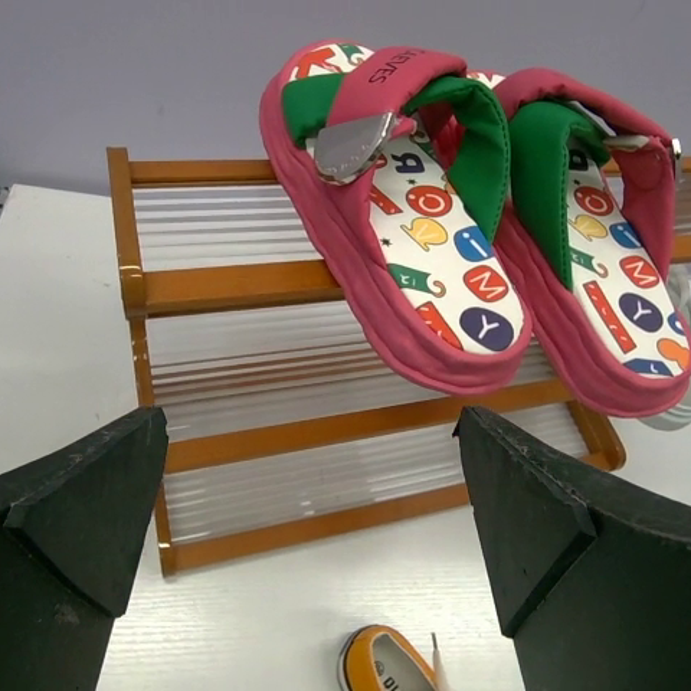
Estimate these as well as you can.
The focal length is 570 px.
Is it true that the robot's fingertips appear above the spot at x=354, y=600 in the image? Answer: yes
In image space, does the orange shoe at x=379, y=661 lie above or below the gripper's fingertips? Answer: below
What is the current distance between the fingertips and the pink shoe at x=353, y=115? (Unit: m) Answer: 0.184 m
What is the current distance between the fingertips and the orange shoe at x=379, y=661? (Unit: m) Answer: 0.367 m
